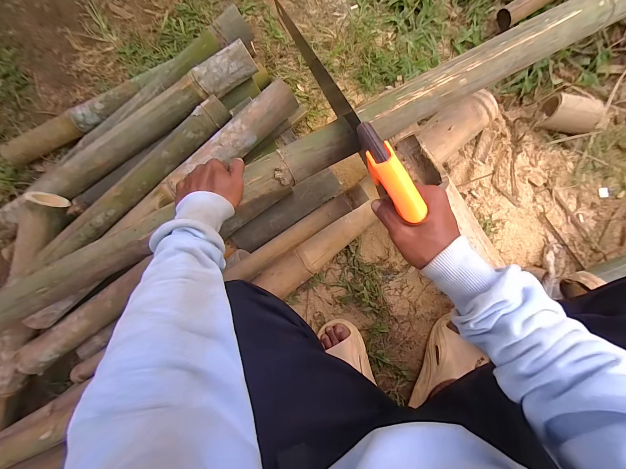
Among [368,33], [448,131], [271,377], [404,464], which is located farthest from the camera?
[368,33]

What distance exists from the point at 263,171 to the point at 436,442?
40.5 cm

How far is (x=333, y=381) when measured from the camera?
41.5 cm

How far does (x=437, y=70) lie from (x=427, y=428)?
1.589ft

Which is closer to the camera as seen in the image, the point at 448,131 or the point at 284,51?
the point at 448,131

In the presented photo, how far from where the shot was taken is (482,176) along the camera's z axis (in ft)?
2.009

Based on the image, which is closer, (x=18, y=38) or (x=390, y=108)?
(x=390, y=108)

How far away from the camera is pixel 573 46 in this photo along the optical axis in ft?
2.069

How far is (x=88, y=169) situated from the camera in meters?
0.568

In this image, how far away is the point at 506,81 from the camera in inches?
24.59

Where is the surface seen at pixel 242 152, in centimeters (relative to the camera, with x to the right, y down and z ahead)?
(-13.5, -15.8, 53.5)

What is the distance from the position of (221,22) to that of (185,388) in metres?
0.654

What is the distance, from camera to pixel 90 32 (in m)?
0.694

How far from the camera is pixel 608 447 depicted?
19.6cm

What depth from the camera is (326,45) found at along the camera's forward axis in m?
0.662

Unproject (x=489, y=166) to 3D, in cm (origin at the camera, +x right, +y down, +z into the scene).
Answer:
(38.7, -14.8, 61.1)

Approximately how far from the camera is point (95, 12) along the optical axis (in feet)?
2.275

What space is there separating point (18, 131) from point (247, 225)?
2.250 ft

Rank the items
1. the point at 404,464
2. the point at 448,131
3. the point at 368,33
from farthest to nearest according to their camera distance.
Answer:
the point at 368,33
the point at 448,131
the point at 404,464

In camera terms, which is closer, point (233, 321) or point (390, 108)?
point (233, 321)

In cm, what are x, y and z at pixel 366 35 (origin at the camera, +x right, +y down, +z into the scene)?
(12.3, -45.4, 63.7)

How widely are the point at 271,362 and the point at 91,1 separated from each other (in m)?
0.949

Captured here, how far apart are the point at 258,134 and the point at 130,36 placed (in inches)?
19.27
